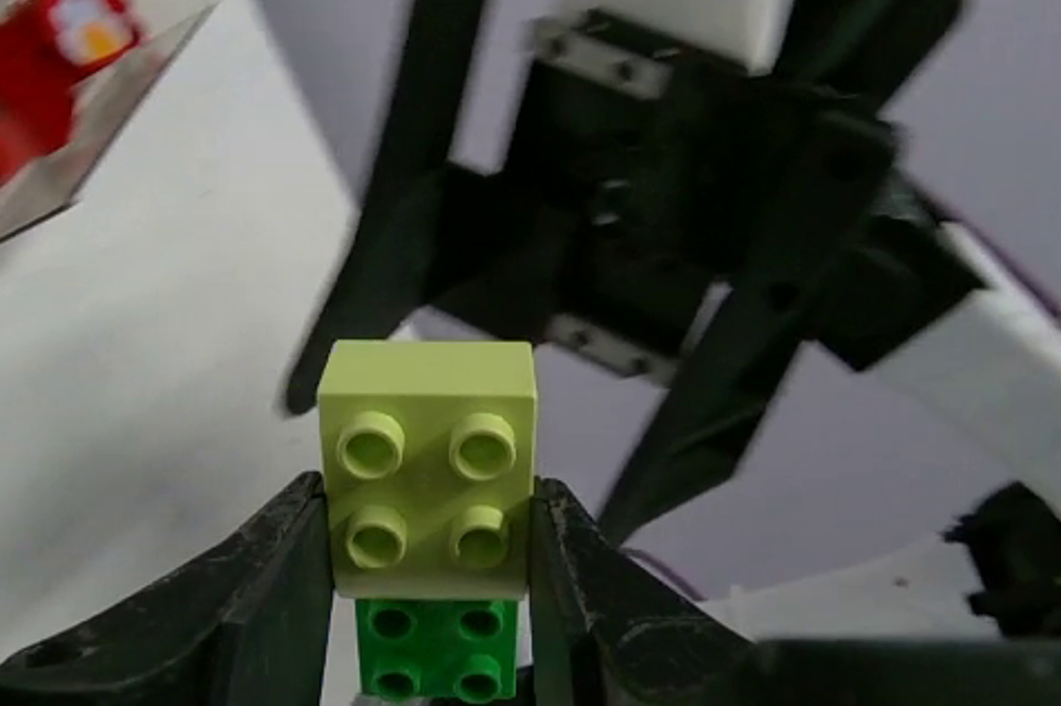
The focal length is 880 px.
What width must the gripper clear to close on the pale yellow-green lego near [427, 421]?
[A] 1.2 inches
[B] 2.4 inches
[A] 1.2 inches
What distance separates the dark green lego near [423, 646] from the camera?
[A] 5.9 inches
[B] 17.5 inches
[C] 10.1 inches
[A] 5.9 inches
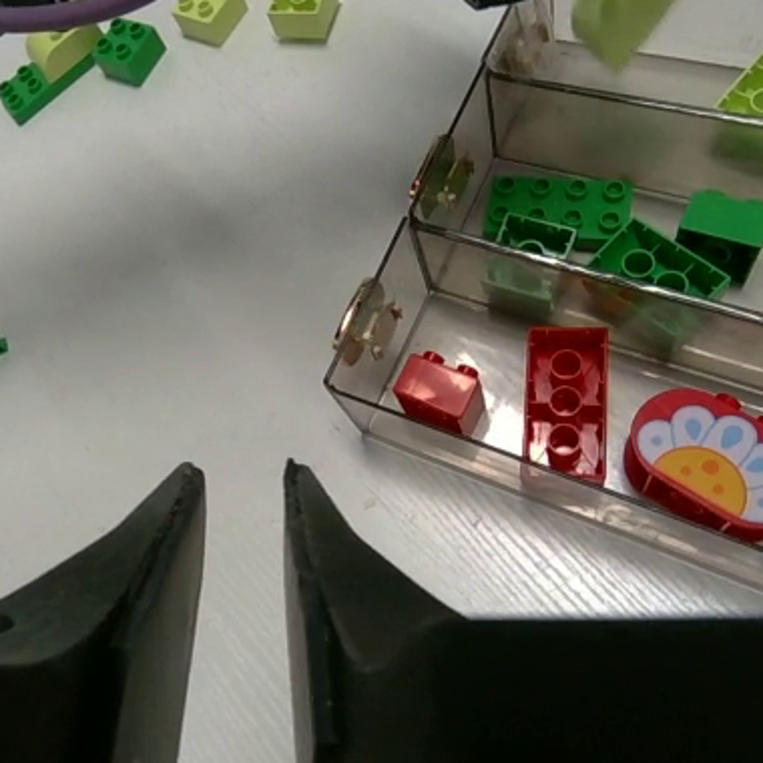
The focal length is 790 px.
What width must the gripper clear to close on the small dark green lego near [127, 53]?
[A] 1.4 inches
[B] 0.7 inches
[A] 1.4 inches
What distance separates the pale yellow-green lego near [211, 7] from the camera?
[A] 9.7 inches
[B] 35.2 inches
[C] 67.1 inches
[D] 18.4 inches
[D] 18.4 inches
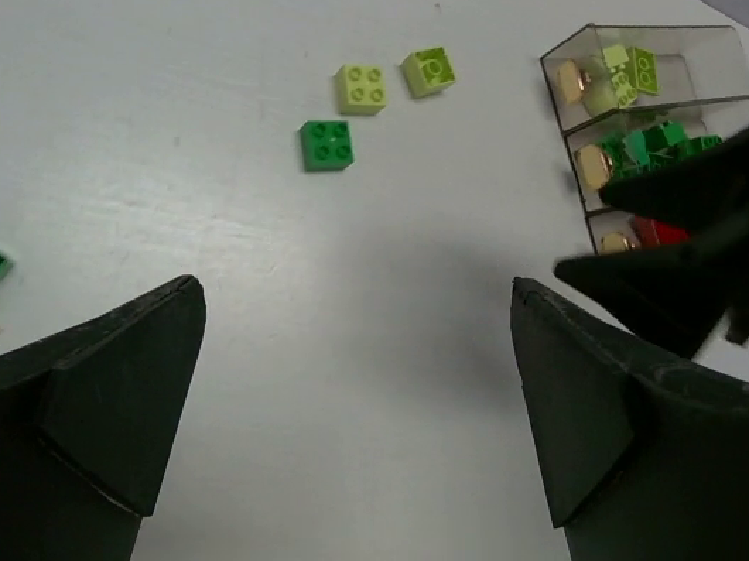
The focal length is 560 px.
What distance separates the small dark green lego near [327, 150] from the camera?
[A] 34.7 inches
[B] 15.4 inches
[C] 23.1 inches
[B] 15.4 inches
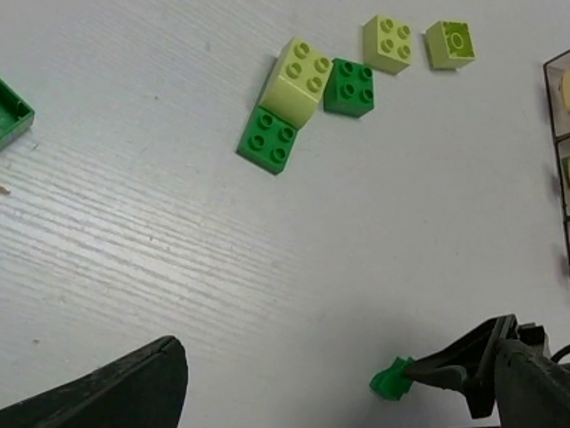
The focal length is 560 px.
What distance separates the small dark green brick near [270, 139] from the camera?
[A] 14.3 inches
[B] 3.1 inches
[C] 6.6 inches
[A] 14.3 inches
